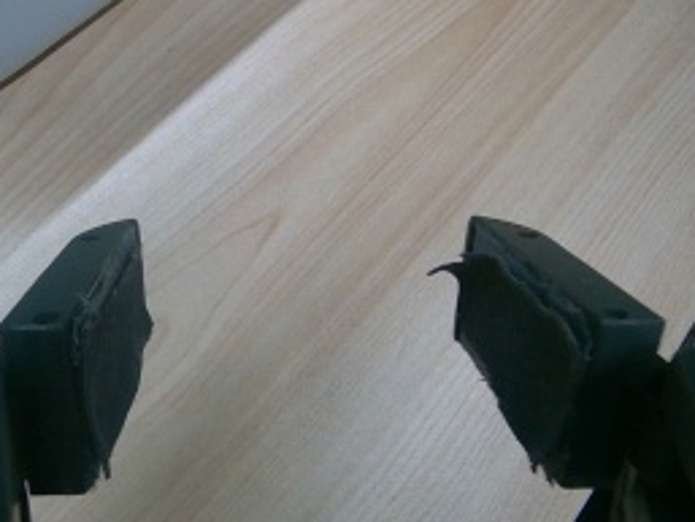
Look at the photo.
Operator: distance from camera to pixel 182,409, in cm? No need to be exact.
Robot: Roughly 16 cm from the viewpoint.
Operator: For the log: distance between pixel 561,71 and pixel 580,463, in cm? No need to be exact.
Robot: Looks like 19 cm.
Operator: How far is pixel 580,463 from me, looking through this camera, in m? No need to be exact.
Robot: Roughly 0.08 m from the viewpoint.
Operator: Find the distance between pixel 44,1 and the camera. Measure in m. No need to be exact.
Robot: Maybe 0.17 m.
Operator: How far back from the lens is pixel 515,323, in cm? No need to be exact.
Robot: The camera is 9 cm from pixel 515,323.
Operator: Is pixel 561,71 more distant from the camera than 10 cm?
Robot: Yes
